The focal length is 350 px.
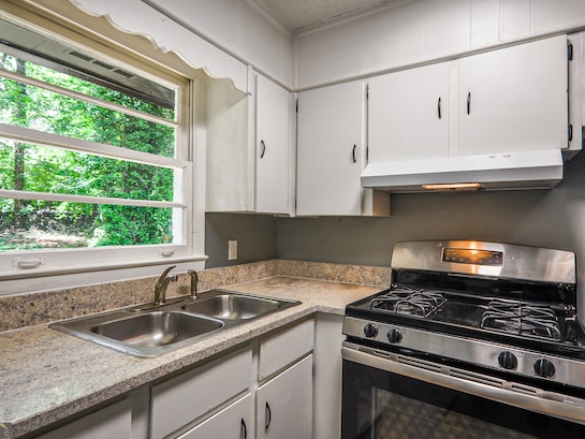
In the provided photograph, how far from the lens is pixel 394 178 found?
172 centimetres

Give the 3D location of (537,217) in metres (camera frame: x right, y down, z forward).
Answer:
(1.21, -0.01, 1.75)

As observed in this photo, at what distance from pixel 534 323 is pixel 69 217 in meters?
1.86

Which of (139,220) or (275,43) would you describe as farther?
(275,43)

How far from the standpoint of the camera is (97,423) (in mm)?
831

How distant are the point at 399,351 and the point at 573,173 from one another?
119 centimetres

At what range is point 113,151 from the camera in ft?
4.97

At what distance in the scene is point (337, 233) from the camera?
230cm

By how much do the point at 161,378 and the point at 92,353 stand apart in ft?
0.71

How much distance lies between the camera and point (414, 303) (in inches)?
61.1

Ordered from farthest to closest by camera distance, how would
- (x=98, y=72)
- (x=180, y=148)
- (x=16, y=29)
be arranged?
1. (x=180, y=148)
2. (x=98, y=72)
3. (x=16, y=29)

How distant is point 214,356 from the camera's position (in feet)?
3.82

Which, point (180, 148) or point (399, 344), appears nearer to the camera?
point (399, 344)

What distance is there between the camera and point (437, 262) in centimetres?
187

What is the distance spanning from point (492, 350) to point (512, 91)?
1113 mm

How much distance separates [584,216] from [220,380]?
5.77ft

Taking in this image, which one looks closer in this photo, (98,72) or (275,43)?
(98,72)

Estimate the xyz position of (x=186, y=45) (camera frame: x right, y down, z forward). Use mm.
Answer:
(-443, -724, 1448)

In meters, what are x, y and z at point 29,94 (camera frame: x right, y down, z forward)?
(-0.97, -0.46, 1.28)

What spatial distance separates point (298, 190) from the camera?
2.14 metres

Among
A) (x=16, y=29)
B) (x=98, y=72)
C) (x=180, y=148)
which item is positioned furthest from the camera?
(x=180, y=148)

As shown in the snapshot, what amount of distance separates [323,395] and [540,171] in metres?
1.36

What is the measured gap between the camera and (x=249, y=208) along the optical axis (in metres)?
1.84
